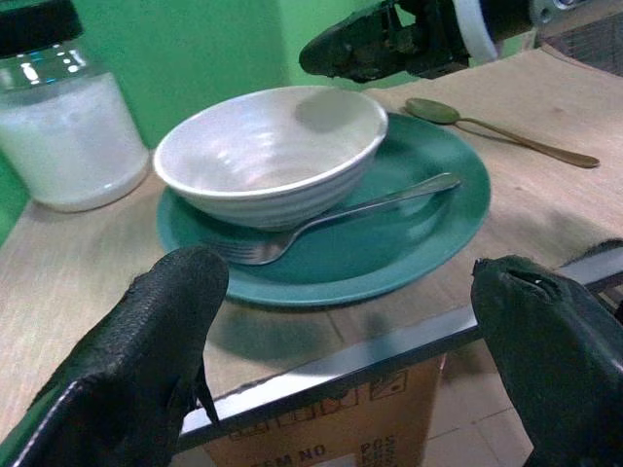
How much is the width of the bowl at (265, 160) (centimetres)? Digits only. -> 13.5
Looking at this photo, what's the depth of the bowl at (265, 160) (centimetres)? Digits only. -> 32.2
